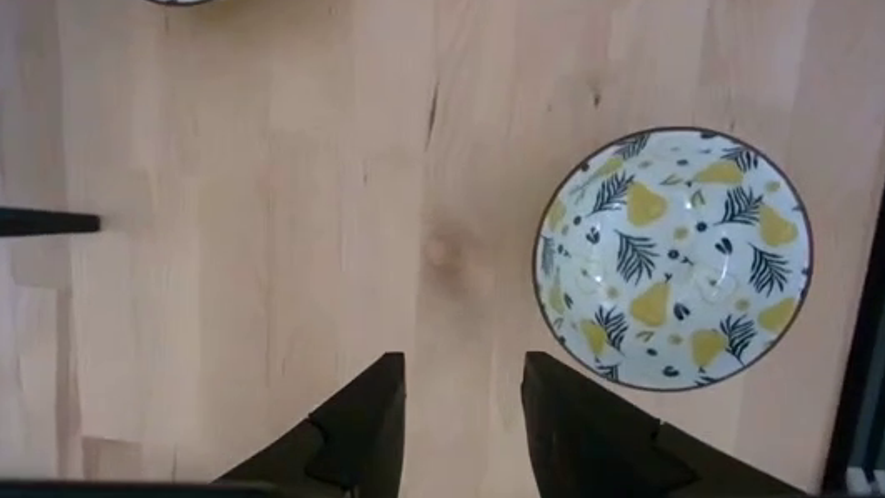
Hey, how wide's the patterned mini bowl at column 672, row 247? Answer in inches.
4.8 inches

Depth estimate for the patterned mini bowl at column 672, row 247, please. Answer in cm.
29.0 centimeters

